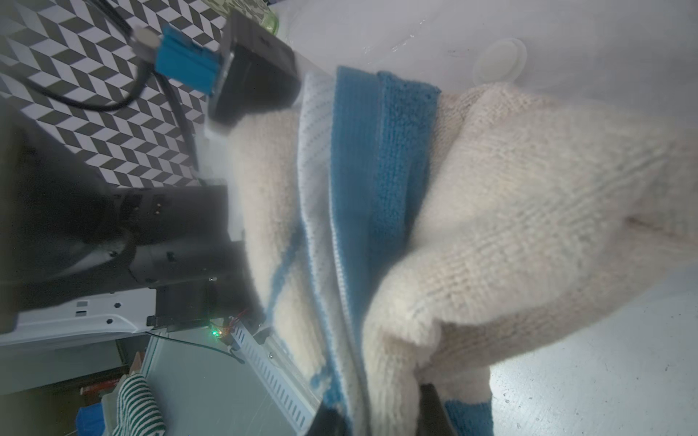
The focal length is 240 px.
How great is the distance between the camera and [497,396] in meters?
0.23

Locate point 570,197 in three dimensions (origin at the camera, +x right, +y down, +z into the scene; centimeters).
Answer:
(4.7, -0.4, 5.2)

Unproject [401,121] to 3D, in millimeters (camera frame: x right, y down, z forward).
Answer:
(16, -30, 79)

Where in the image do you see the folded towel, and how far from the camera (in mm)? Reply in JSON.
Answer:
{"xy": [490, 188], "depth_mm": 61}

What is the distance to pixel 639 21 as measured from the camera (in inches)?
8.00

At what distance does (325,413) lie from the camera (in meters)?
0.07

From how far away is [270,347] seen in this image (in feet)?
1.28

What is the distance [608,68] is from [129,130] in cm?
73.2

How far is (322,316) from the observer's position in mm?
72

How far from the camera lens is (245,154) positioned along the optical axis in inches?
3.13

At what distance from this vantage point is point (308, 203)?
0.242ft

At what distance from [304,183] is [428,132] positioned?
44 millimetres

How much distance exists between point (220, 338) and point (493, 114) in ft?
1.76

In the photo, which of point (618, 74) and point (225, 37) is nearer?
point (225, 37)

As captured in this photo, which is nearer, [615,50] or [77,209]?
[77,209]

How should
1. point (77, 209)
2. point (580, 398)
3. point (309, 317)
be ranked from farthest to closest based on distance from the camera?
1. point (580, 398)
2. point (77, 209)
3. point (309, 317)

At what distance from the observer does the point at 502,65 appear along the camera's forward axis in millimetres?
256

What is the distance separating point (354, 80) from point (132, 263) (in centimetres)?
14.5
